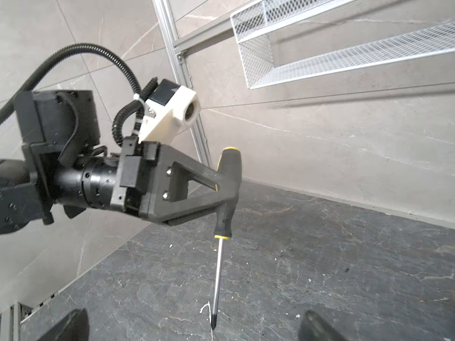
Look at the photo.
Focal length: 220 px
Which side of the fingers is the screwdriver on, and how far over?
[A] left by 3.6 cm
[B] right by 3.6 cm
[B]
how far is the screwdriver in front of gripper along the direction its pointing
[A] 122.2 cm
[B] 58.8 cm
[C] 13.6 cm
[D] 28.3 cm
[C]
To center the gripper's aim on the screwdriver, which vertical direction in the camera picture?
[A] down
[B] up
[B]
